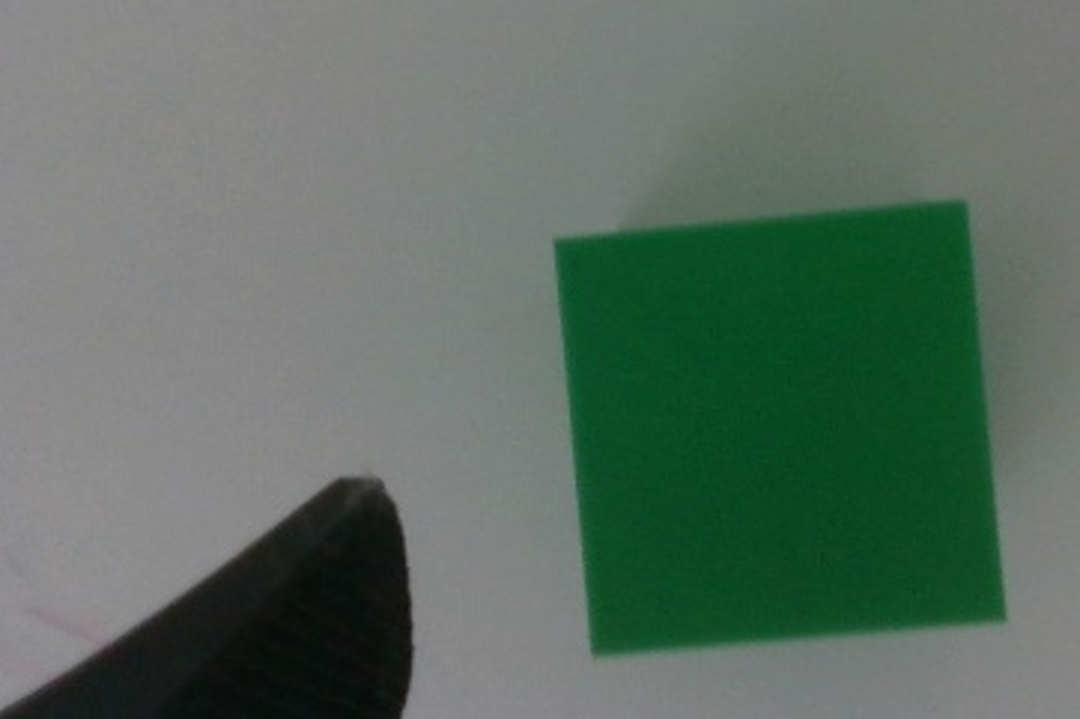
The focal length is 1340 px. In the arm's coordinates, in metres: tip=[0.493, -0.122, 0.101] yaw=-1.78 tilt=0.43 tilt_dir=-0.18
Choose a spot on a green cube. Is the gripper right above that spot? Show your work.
Green cube: pixel (777, 425)
Going straight down, the gripper lands at: (799, 532)
Error right in the image ≈ -0.003 m
Error up in the image ≈ 0.013 m
Image right, in the arm's axes = (cos(yaw), sin(yaw)) = (cos(-1.78), sin(-1.78)) = (-0.208, -0.978)
Image up, in the arm's axes = (-sin(yaw), cos(yaw)) = (0.978, -0.208)
Move = error right × image right + error up × image up = -0.003 × (-0.208, -0.978) + 0.013 × (0.978, -0.208) = (0.013, 0.000) m
Goal = tip + move = (0.493, -0.122) + (0.013, 0.000) = (0.506, -0.122) m
Distance to move = √(0.013² + 0.000²) = 0.013 m
Lined up (within 0.02 m)? 0.013 < 0.02, so yes
